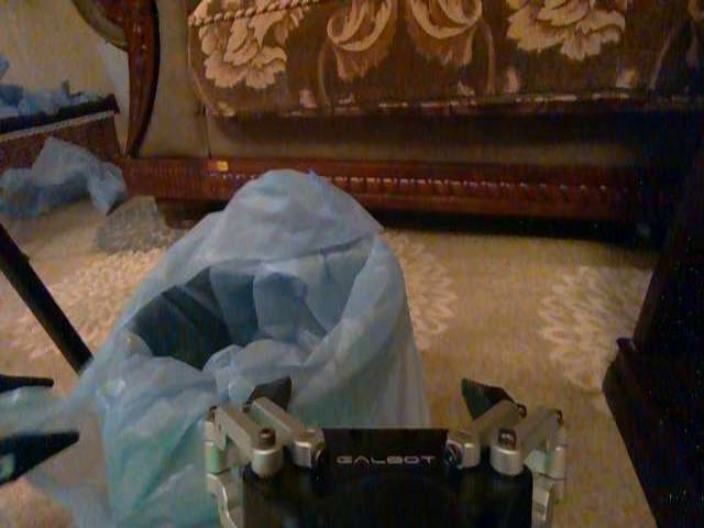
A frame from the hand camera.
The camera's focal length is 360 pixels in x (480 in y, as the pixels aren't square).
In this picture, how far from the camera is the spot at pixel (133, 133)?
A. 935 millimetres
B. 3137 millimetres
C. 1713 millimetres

A. 935 millimetres

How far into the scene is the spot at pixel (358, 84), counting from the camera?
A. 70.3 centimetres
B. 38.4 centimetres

A. 70.3 centimetres

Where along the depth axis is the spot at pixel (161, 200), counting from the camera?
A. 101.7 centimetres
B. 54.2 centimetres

A. 101.7 centimetres

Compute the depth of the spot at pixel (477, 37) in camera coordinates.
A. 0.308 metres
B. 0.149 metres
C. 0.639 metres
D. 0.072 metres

C. 0.639 metres

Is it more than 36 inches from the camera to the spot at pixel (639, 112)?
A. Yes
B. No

B. No

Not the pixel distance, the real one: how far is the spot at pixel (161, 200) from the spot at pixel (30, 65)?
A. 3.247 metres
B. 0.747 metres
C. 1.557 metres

C. 1.557 metres

